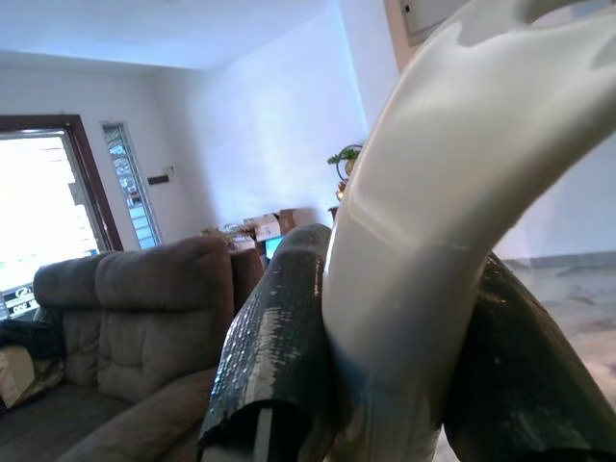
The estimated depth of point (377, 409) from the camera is 6.0 cm.
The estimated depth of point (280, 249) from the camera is 7.3 cm.
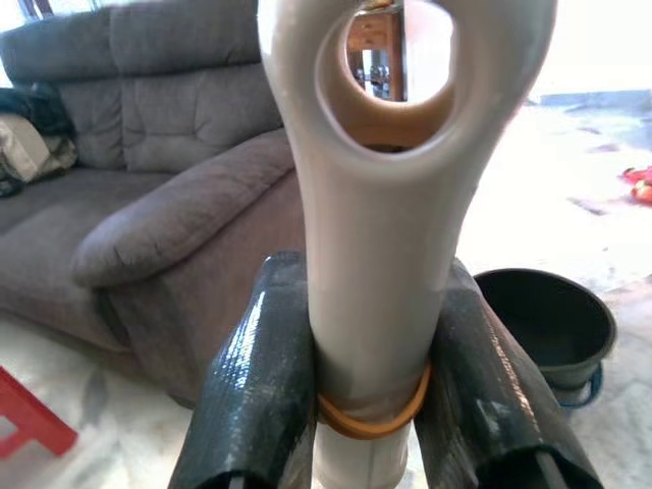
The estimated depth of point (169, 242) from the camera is 75.7 cm.
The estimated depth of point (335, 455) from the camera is 8.5 cm.
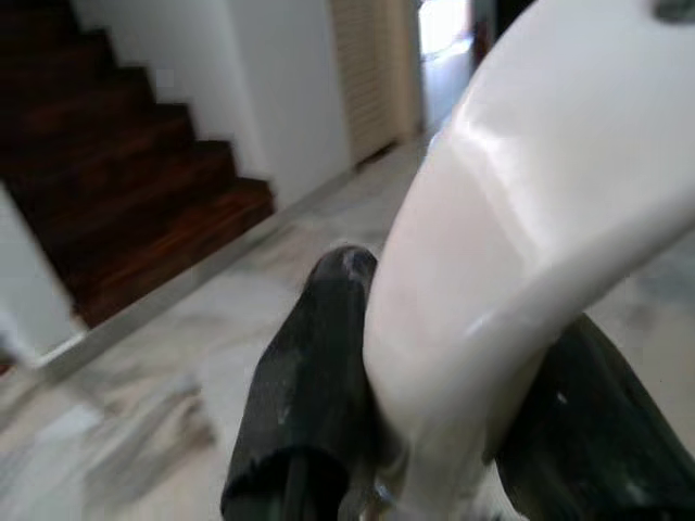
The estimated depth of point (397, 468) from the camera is 6.5 cm.
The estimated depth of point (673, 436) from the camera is 6.3 cm.
